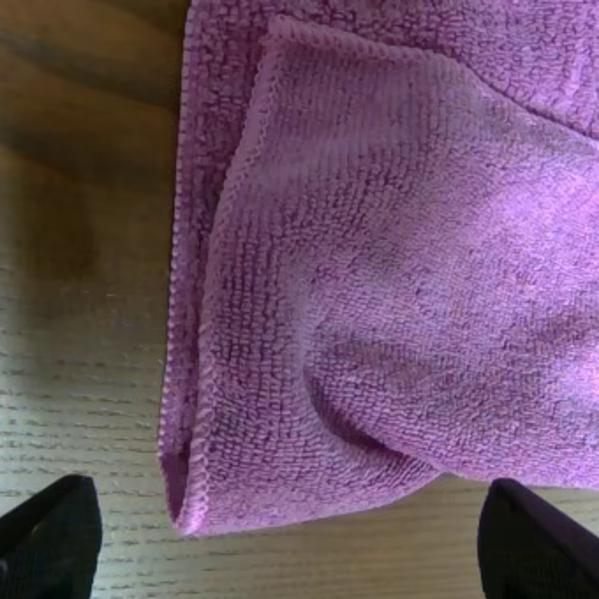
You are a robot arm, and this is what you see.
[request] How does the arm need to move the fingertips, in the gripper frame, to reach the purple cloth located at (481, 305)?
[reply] 2.1 in right, 0.2 in up, 2.5 in forward.
